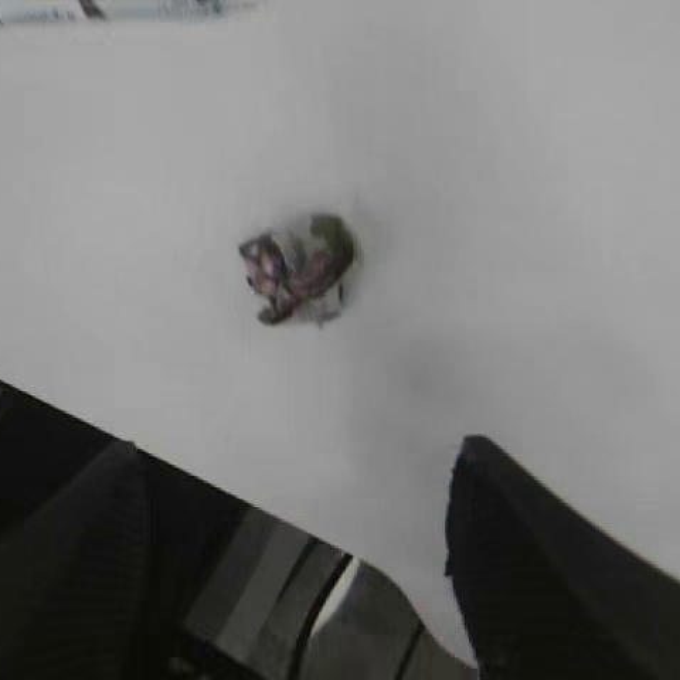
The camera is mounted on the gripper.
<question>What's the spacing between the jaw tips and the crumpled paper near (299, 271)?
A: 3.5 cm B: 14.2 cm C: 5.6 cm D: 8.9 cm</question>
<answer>B</answer>
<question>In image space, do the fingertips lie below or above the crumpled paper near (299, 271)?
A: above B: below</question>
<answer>B</answer>
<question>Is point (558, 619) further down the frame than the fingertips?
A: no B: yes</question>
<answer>B</answer>
